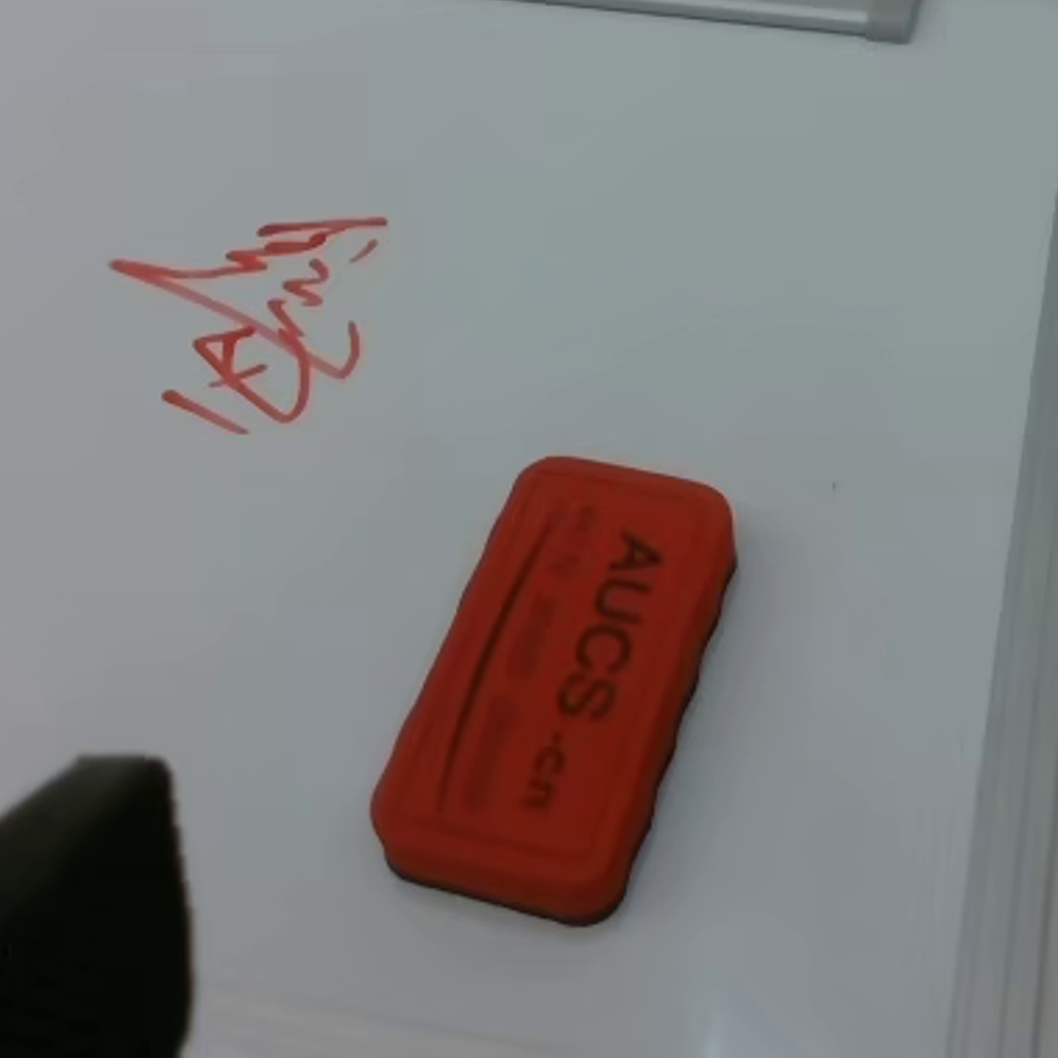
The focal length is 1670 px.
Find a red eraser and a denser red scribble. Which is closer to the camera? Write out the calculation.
Red eraser: at (561, 683), depth ≈ 38.9 cm
Denser red scribble: at (254, 377), depth ≈ 48.3 cm
Comparison: 38.9 < 48.3
Closer to the camera: red eraser
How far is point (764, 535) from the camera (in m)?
0.44
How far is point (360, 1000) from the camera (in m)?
0.37
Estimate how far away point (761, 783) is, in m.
0.39
